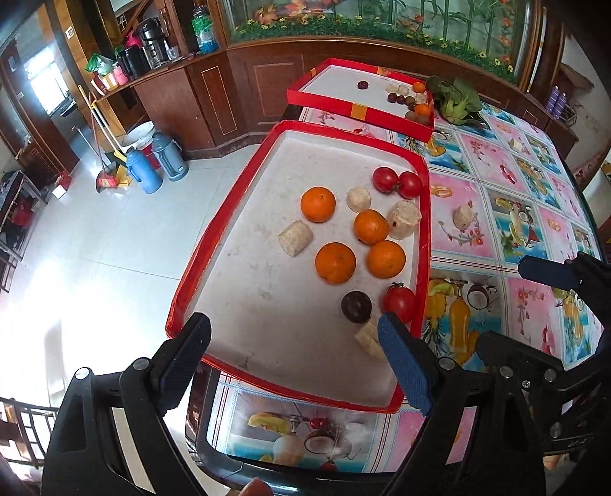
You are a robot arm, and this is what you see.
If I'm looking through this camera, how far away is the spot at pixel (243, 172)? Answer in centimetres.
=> 24.1 cm.
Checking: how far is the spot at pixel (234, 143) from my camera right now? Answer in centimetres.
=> 145.6 cm.
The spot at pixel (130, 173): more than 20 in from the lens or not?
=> Yes.
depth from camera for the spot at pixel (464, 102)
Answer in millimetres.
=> 300 mm.
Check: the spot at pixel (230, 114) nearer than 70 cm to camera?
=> No.
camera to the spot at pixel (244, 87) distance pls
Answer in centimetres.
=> 114.3 cm.
